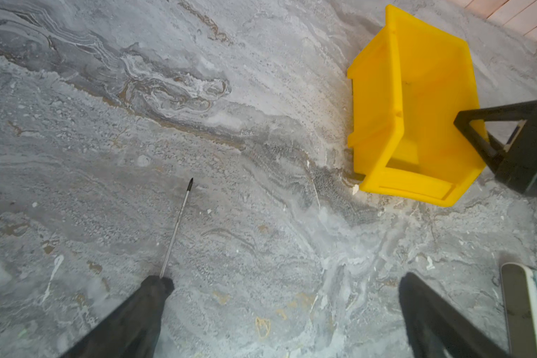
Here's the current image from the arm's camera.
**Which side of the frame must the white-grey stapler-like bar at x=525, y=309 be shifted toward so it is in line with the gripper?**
Left

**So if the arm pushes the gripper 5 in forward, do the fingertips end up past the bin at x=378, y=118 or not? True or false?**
False

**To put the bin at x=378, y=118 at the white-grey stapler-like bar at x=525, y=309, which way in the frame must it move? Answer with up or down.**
Down

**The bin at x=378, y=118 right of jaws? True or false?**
True

